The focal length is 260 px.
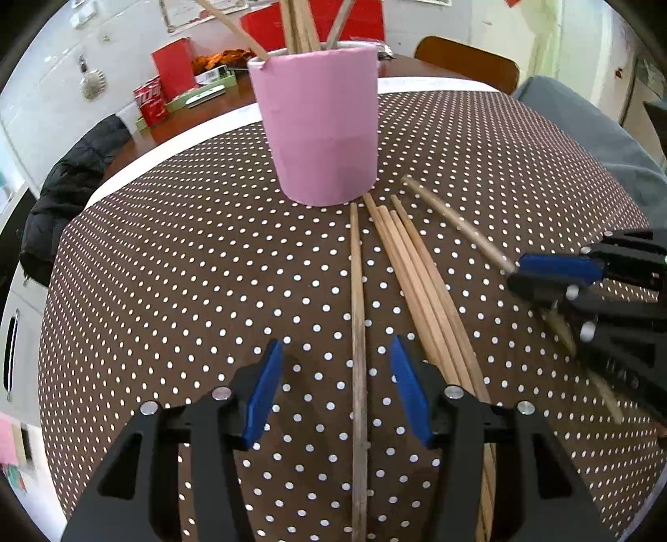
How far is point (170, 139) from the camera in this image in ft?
1.05

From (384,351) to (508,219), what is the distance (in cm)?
14.1

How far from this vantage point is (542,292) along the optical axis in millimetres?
105

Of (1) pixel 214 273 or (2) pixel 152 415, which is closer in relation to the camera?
(2) pixel 152 415

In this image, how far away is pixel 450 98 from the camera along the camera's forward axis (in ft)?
0.97

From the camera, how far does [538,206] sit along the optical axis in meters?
0.17

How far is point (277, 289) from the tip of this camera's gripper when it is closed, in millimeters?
47

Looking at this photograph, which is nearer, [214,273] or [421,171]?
[214,273]

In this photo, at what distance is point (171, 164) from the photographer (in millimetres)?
256

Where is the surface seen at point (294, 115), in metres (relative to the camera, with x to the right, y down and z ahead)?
(-0.023, -0.091, 0.121)

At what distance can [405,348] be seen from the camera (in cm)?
10.4

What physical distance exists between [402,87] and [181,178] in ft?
1.15

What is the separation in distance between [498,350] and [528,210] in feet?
0.43

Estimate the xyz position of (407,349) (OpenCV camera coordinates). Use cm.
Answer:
(3.0, 3.0, 10.3)

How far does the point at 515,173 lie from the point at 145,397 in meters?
0.36

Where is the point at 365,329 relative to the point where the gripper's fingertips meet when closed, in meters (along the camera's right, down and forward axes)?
(0.016, -0.008, 0.002)

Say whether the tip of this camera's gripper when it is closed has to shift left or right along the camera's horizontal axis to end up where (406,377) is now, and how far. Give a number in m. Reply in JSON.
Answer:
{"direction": "right", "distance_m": 0.028}

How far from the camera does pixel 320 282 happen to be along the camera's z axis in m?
0.15

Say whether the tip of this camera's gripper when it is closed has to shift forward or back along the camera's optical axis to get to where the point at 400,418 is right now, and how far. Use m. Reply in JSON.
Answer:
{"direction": "back", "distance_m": 0.024}

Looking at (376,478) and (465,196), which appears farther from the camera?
(465,196)

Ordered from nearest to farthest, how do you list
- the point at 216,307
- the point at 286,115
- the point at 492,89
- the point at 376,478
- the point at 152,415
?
the point at 152,415, the point at 376,478, the point at 286,115, the point at 216,307, the point at 492,89

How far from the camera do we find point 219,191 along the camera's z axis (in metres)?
0.21

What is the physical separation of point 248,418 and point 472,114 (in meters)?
0.40

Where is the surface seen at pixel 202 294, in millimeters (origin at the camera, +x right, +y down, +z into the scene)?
(-86, 11, 151)

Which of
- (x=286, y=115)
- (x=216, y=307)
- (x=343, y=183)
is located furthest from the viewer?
(x=343, y=183)

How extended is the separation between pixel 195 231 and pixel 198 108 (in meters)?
0.43

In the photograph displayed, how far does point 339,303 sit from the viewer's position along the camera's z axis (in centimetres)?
14.1
